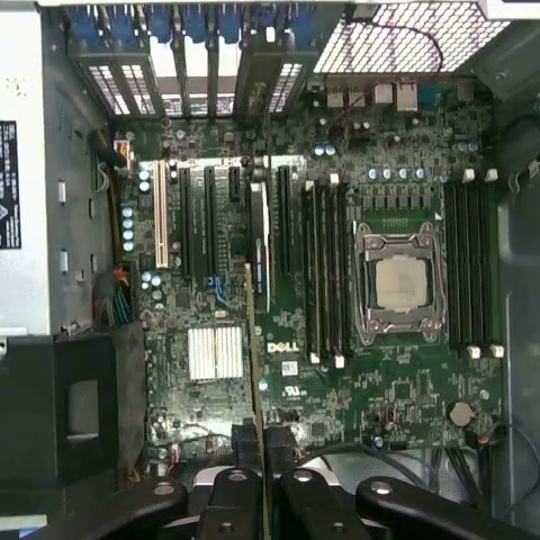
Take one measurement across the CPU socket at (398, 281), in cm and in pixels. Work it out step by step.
Actual span ≈ 8.3 cm
Edges: (397, 234), (401, 332)
Span in the image = √((401 - 397)² + (332 - 234)²) = 98 px
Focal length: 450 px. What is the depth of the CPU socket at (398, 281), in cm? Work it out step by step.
Distance = focal length · actual span / span in the image = 450 · 8.3 / 98 = 38.1 cm
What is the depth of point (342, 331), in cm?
37.5
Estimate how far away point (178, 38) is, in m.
0.25
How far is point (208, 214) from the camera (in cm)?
36.9
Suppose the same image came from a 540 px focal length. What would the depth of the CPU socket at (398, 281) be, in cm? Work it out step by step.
Distance = focal length · actual span / span in the image = 540 · 8.3 / 98 = 45.7 cm
